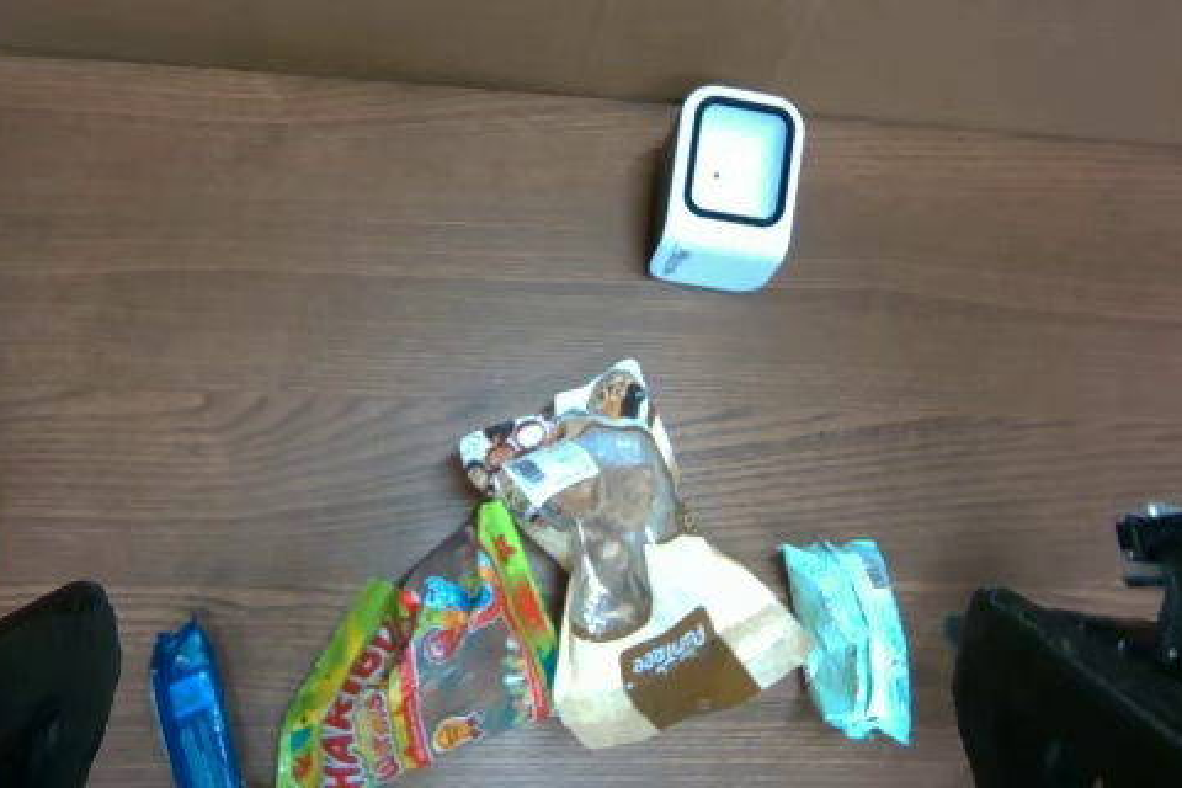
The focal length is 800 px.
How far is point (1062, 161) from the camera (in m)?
0.694
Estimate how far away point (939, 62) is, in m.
0.614
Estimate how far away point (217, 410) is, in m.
0.522
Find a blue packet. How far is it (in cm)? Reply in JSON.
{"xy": [188, 675], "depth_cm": 43.0}
